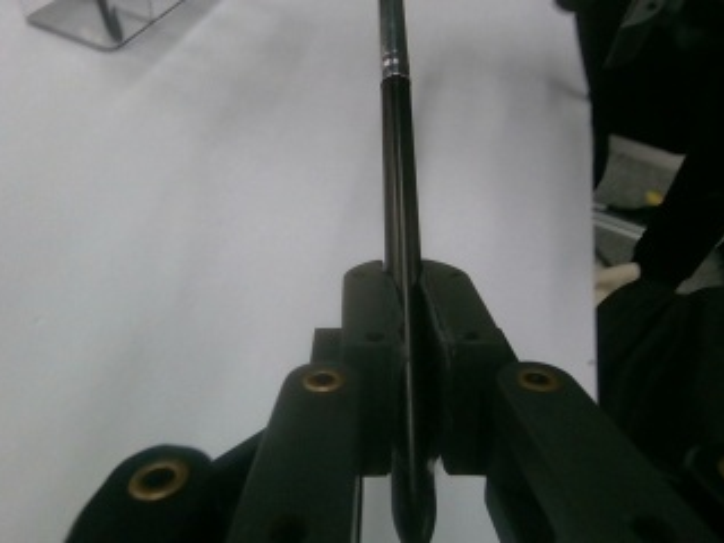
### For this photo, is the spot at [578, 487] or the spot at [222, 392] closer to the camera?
the spot at [578, 487]

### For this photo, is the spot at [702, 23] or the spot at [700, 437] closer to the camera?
the spot at [700, 437]

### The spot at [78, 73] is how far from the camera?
approx. 26.6 centimetres

